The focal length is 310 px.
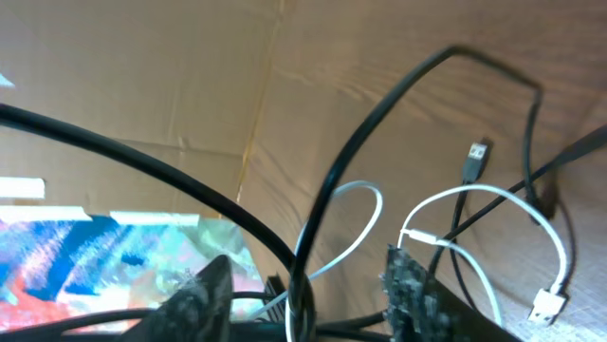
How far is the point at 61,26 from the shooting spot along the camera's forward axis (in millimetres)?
630

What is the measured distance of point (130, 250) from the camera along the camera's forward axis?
0.891 m

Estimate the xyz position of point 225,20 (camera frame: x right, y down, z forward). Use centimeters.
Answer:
(-18.4, -36.3, 74.7)

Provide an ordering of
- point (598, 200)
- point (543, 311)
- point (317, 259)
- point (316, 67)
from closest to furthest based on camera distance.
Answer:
point (598, 200), point (543, 311), point (317, 259), point (316, 67)

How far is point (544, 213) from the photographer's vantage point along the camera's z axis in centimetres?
23.2

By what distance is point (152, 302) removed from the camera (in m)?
0.985

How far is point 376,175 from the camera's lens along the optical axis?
40.4 centimetres

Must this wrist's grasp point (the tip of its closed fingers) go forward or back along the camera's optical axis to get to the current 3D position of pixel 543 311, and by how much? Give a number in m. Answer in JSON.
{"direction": "forward", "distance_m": 0.131}

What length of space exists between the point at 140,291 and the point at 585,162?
1.088 metres

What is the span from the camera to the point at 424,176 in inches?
13.20

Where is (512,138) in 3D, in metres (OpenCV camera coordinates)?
(0.179, -0.026, 0.258)

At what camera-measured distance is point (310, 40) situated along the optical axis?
622 mm

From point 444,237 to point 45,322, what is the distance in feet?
3.558

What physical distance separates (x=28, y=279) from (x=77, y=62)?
0.588m

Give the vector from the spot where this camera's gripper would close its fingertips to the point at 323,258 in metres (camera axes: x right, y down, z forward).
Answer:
(0.037, 0.107, 0.396)

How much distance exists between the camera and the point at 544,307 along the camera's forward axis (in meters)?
0.226

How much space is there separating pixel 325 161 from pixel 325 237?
0.414 feet

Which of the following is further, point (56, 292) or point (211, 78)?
point (56, 292)

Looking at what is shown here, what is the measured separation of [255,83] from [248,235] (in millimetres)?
408

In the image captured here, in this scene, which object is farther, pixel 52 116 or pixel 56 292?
pixel 56 292

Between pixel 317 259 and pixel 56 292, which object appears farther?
pixel 56 292

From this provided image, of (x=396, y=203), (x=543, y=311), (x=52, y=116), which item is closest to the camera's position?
(x=543, y=311)

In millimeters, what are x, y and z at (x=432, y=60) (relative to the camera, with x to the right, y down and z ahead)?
(143, -118, 333)

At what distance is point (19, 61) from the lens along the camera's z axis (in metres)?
0.627

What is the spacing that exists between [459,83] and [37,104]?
0.820 m

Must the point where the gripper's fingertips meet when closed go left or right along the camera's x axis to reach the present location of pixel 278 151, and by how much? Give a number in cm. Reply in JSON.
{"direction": "left", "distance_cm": 5.1}

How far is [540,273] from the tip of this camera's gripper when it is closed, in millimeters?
231
